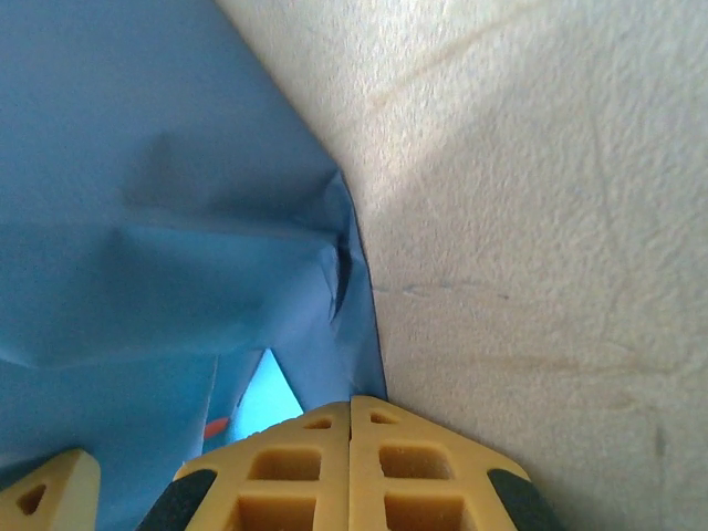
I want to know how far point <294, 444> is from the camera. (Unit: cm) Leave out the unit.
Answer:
7.2
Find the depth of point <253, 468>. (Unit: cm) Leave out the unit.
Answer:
6.7
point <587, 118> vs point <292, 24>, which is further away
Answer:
point <292, 24>
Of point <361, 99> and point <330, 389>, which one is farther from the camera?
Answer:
point <330, 389>
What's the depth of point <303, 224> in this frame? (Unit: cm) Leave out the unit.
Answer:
8.8
